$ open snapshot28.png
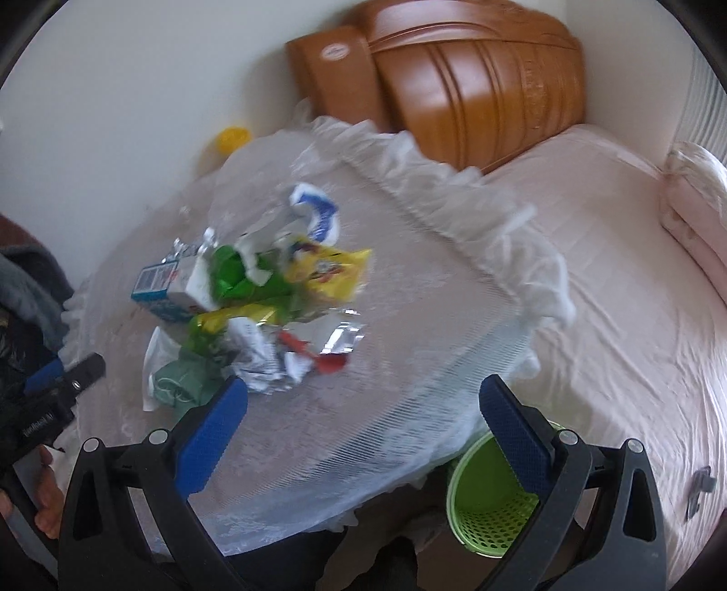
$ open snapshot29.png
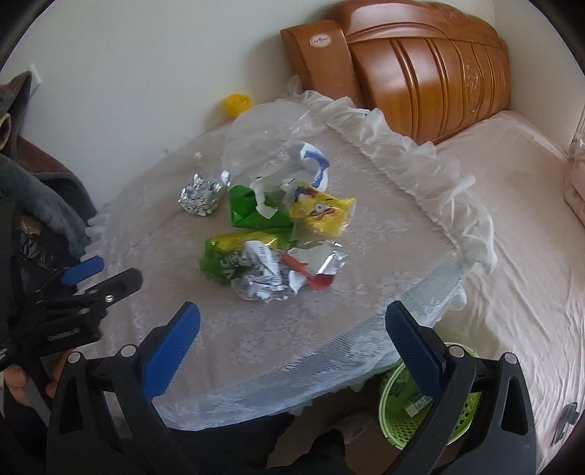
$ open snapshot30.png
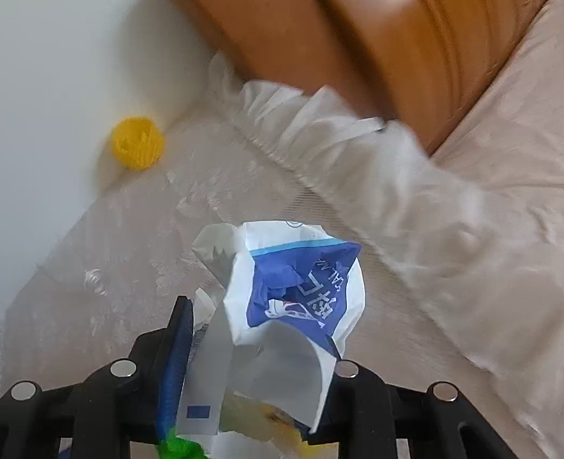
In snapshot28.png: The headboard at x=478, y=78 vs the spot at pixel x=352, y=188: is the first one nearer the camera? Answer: no
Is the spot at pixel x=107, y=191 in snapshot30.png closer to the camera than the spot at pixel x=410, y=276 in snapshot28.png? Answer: no
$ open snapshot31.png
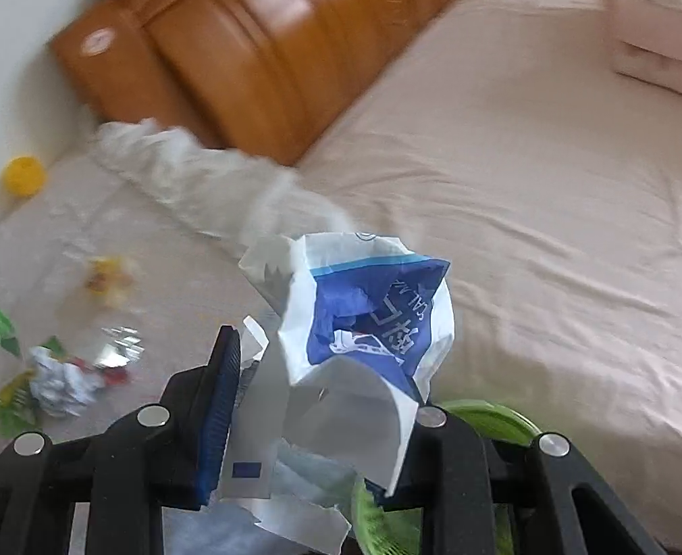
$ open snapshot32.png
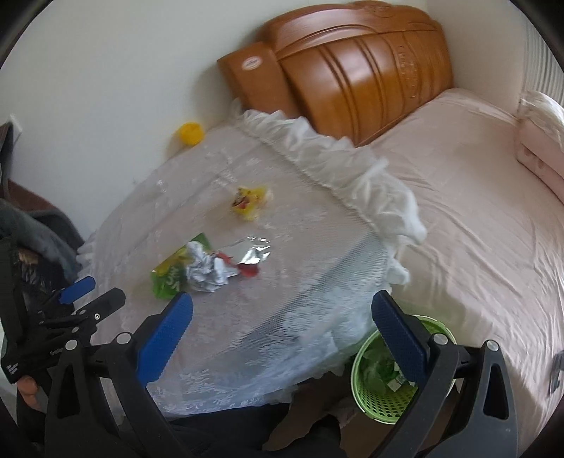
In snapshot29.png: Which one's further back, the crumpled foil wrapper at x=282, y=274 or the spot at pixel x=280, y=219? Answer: the spot at pixel x=280, y=219
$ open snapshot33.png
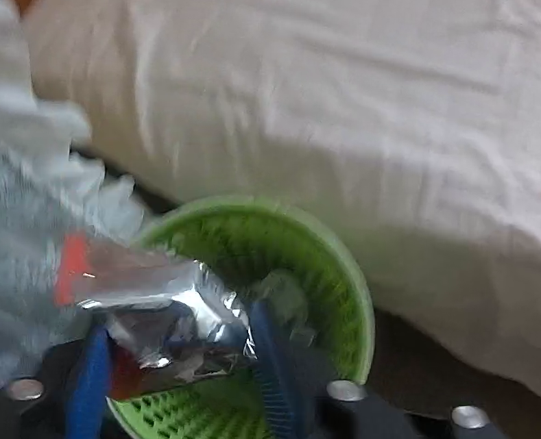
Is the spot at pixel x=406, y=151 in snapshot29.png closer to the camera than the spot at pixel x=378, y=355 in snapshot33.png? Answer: yes
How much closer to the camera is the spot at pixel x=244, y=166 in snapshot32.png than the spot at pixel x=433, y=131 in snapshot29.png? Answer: 9.1 inches
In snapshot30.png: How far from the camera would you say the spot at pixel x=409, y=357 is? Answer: 7.9 inches
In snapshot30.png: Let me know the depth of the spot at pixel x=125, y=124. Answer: 16.8 inches
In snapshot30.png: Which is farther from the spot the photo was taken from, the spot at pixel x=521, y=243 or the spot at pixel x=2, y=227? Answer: the spot at pixel x=2, y=227
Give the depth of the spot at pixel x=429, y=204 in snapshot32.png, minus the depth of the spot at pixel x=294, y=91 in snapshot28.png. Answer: 3.6 inches
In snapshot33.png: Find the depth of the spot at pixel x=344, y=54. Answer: 19.9 inches
